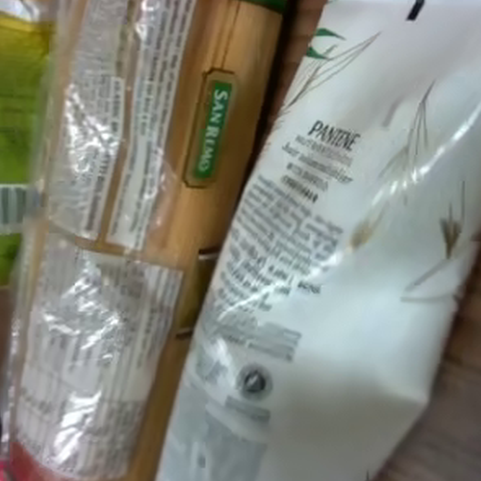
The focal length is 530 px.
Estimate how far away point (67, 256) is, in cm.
16.3
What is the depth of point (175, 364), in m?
0.176
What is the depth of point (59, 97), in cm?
15.4
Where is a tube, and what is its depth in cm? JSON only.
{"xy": [390, 214], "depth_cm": 11.4}
